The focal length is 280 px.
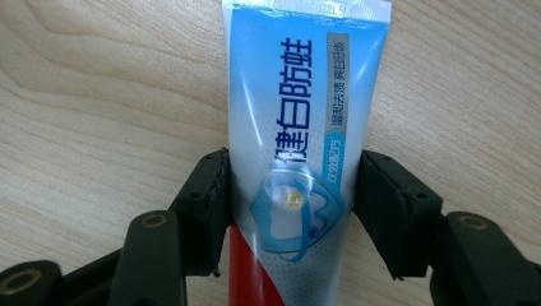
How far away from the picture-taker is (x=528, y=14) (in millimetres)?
100

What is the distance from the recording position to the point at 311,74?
0.09m

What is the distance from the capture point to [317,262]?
3.06 inches

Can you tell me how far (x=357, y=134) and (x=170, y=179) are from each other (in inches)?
2.95

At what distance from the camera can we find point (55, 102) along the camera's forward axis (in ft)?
0.36

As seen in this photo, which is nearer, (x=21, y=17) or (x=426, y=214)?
(x=426, y=214)

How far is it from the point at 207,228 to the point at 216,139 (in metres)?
0.05

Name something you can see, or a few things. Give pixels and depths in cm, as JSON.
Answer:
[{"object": "toothpaste tube", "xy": [294, 128], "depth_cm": 8.8}]

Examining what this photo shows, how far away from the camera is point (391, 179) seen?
74 millimetres

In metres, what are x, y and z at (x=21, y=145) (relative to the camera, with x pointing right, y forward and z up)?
(-0.101, 0.112, 0.003)

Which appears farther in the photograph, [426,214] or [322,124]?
[322,124]

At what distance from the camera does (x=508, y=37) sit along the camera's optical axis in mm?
102

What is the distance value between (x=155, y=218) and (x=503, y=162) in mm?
129

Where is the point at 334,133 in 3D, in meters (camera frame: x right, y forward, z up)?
(0.021, 0.090, 0.006)

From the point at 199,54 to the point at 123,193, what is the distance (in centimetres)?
6.5

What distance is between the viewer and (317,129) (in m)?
0.09

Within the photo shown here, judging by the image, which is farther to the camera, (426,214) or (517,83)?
(517,83)

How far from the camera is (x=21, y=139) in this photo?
0.11 meters
